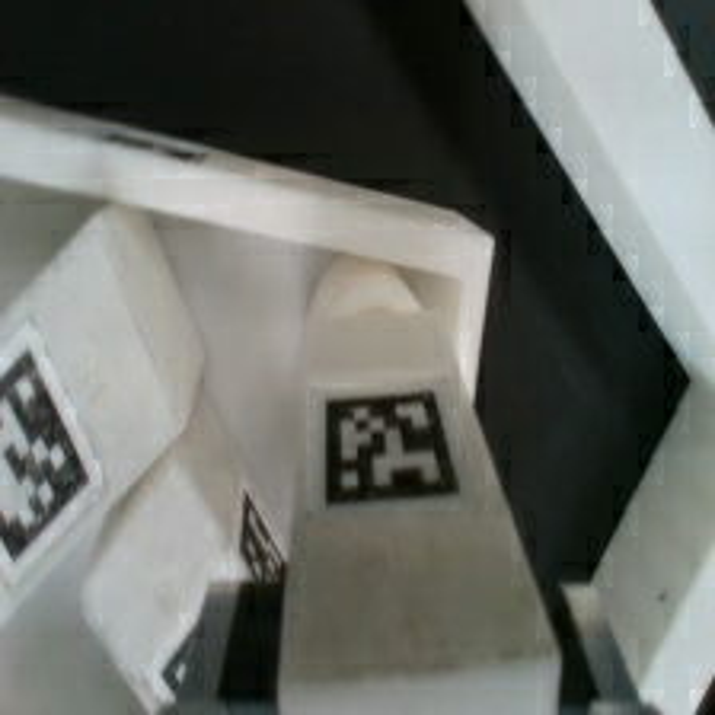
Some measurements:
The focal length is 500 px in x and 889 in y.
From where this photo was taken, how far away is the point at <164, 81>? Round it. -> Approx. 13 centimetres
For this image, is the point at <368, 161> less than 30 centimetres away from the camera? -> Yes
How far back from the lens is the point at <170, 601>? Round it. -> Approx. 12 centimetres
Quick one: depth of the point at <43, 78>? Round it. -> Approx. 13 centimetres
